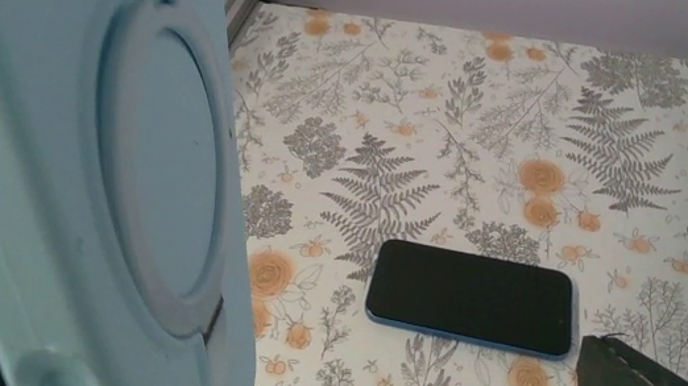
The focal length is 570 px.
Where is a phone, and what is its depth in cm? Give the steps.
Pixel: (469, 298)
Opposite edges: (371, 279), (572, 318)
Apparent span = √((572 − 371)² + (318 − 279)²) = 205 px
True span ≈ 14.7 cm
Depth = focal length × true span / apparent span = 570 × 14.7 / 205 = 40.9 cm
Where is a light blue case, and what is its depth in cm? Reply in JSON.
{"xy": [46, 38], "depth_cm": 5.4}
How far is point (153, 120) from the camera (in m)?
0.075
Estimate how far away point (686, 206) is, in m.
0.481
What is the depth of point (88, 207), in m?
0.060
